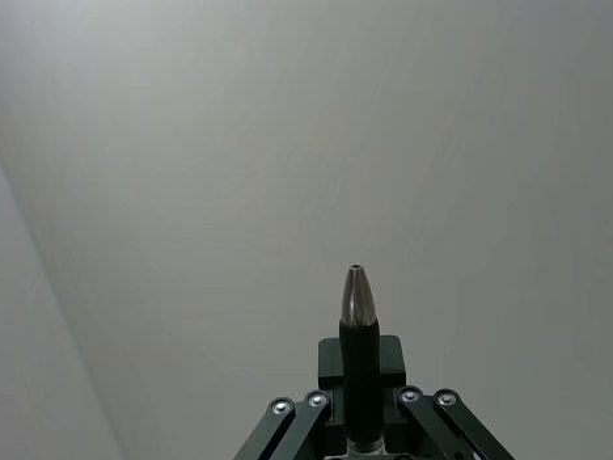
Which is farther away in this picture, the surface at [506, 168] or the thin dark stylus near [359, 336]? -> surface at [506, 168]
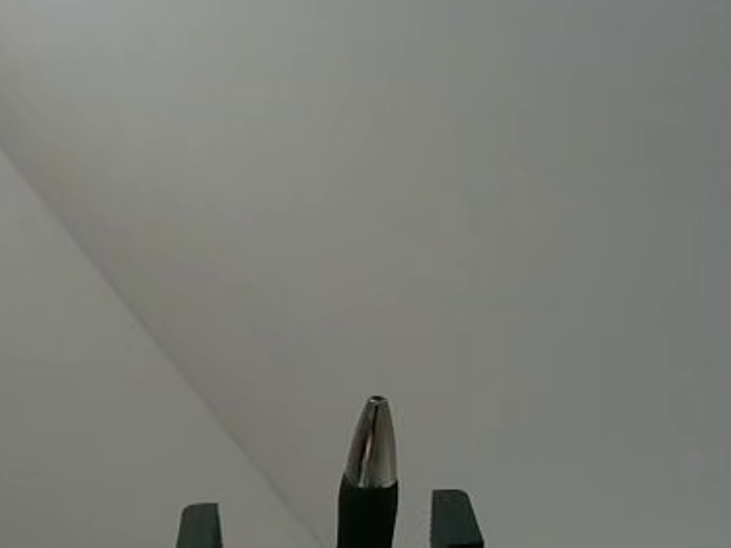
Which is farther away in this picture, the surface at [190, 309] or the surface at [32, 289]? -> surface at [32, 289]
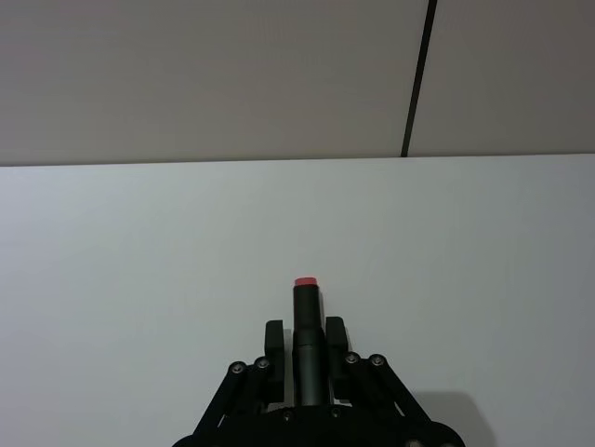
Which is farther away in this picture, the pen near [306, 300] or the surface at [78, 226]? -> surface at [78, 226]
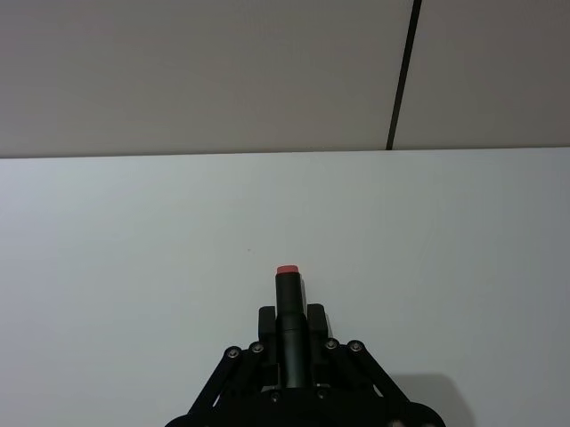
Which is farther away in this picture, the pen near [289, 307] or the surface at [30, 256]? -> surface at [30, 256]
